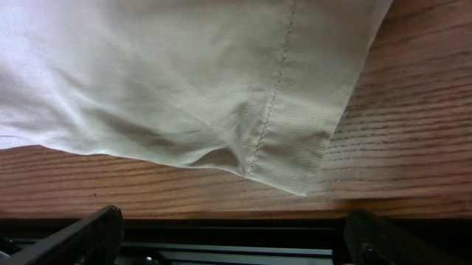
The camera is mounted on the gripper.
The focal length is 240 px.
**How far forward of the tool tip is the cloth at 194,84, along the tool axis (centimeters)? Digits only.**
2.8

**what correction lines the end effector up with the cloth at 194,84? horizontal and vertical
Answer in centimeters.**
left 1.7; up 4.7

